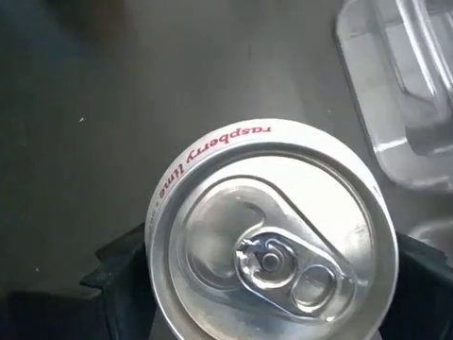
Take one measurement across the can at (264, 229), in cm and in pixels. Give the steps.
Physical span ≈ 6.1 cm
Opposite edges: (146, 229), (393, 229)
Span in pixels = 393 - 146 = 247 px
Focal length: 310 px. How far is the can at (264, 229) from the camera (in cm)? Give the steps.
Distance from the camera = focal length × physical span / span in pixels = 310 × 6.1 / 247 = 7.7 cm
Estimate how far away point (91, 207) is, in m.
0.222
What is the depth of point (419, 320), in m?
0.070
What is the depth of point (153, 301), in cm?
8.7
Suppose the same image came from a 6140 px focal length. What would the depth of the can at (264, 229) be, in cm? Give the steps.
Distance from the camera = focal length × physical span / span in pixels = 6140 × 6.1 / 247 = 151.6 cm
